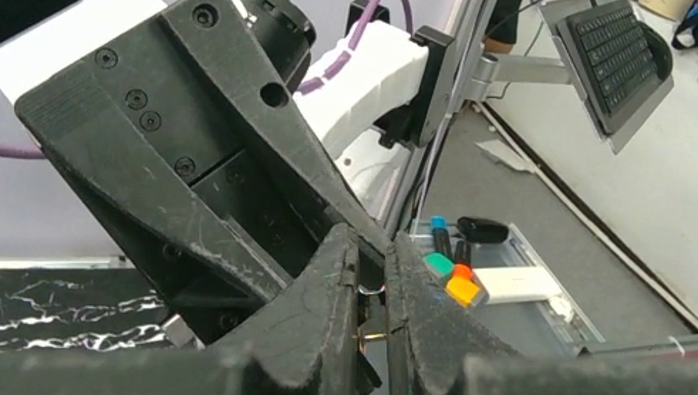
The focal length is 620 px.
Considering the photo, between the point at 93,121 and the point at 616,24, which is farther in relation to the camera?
the point at 616,24

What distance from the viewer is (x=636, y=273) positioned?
99.89 inches

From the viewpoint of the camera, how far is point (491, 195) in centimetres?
280.0

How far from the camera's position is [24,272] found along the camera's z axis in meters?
0.73

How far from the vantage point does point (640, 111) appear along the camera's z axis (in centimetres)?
79.8

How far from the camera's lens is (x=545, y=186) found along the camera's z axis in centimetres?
301.4

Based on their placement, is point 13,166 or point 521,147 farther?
point 521,147

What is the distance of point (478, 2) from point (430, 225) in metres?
0.39

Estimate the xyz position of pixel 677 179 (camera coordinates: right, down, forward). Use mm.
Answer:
(1322, -71, 2393)

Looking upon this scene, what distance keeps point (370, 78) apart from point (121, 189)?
29.7cm

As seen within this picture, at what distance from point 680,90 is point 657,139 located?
0.729ft

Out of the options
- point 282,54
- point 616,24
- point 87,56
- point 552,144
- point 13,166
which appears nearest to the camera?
point 87,56

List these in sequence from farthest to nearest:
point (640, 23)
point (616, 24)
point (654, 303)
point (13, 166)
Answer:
point (654, 303), point (640, 23), point (616, 24), point (13, 166)

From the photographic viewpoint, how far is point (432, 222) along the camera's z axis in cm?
100.6

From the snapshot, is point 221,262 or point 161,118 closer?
point 221,262

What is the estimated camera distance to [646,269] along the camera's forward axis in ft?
8.32

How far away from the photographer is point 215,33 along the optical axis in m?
0.19

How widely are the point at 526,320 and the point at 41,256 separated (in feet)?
2.16

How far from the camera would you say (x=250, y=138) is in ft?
0.61

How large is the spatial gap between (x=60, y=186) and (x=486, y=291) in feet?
1.92

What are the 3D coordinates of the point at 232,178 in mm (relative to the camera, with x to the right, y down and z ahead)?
(-37, -7, 202)

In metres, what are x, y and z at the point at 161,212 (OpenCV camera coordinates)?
(-0.049, 0.004, 0.166)

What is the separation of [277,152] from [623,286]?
100.94 inches
